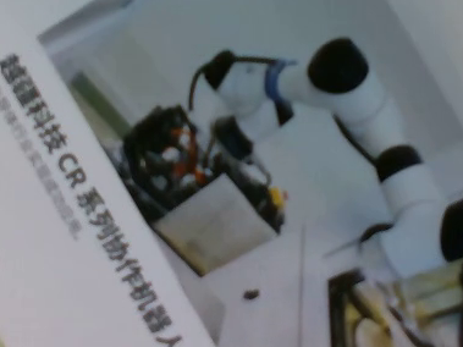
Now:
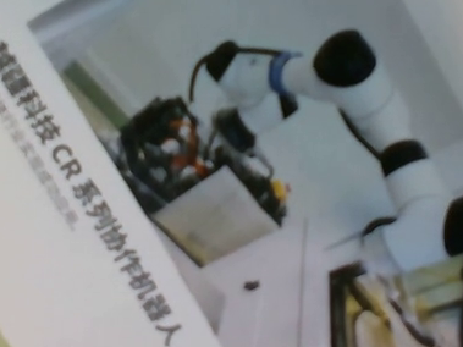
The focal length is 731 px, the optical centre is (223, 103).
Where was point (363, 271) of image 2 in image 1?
[361, 278]
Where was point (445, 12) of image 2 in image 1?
[437, 17]
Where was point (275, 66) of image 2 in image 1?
[271, 74]
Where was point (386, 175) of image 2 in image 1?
[382, 181]
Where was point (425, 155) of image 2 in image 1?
[420, 160]
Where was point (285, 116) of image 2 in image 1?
[281, 123]
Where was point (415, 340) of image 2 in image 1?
[416, 346]
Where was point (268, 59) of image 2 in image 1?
[263, 67]
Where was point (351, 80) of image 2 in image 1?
[344, 86]
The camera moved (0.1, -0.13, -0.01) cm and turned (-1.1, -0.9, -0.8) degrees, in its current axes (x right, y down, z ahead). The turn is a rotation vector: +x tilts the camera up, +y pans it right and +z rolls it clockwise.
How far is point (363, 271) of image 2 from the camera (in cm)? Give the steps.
Same point in image 1: (361, 278)
Lens distortion: small
Corrected for the turn = (361, 278) rotated by (1.1, 0.9, 0.8) degrees = (370, 266)
Shift in x = 370 - 363 = 7 px, too small to triangulate
Estimated depth: about 12.8 cm
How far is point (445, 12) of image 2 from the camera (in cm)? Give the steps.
Same point in image 1: (437, 17)
Lens distortion: small
Corrected for the turn = (437, 17) rotated by (1.1, 0.9, 0.8) degrees = (451, 5)
Shift in y = 5 - 12 = -7 px, too small to triangulate
Estimated depth: about 12.4 cm
